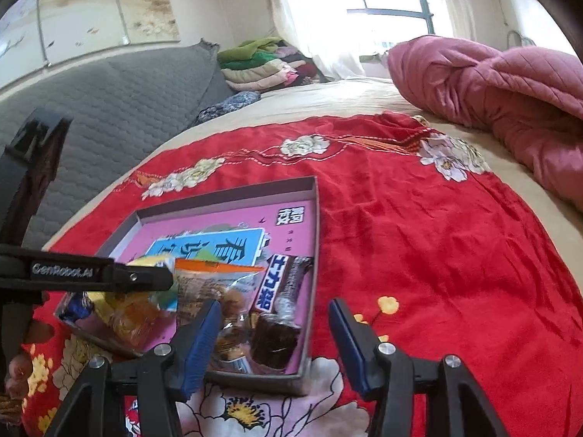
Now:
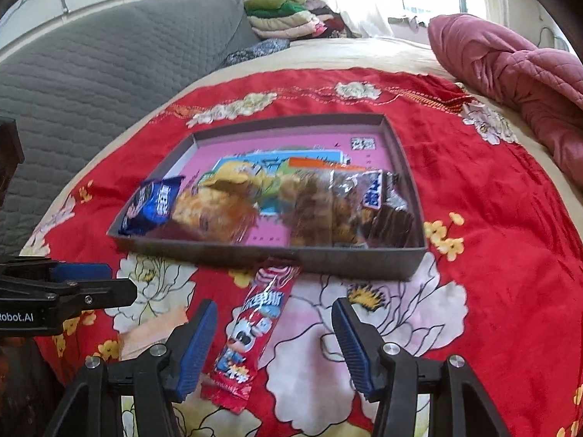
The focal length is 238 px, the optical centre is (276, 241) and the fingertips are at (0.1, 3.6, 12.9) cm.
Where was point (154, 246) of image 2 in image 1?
[83, 334]
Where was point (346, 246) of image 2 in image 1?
[217, 362]
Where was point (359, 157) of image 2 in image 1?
[281, 235]
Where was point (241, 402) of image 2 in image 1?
out of view
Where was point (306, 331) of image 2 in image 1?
[185, 436]
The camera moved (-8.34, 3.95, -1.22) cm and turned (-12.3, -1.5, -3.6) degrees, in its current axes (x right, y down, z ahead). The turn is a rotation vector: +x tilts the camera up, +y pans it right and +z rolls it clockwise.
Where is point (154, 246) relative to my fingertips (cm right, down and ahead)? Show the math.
Same point in image 1: (83, 334)
Lens distortion: too large to triangulate
Depth: about 19.7 cm
Right of the camera: about -11.2 cm
Down from the camera: about 0.5 cm
From the fingertips = (right, down, depth) - fingertips = (-11.2, 0.5, 19.7) - (0.1, 3.6, 12.9) = (-11.3, -3.1, 6.8) cm
Between the fingers? no
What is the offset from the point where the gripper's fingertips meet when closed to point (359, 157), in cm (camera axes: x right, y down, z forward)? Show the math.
Same point in image 1: (281, 235)
Lens distortion: too large to triangulate
Depth: about 25.1 cm
Right of the camera: about 9.7 cm
Down from the camera: about -9.8 cm
From the fingertips = (right, down, depth) - fingertips = (9.7, -9.8, 25.1) - (0.1, 3.6, 12.9) = (9.6, -13.4, 12.2) cm
Between the fingers? no
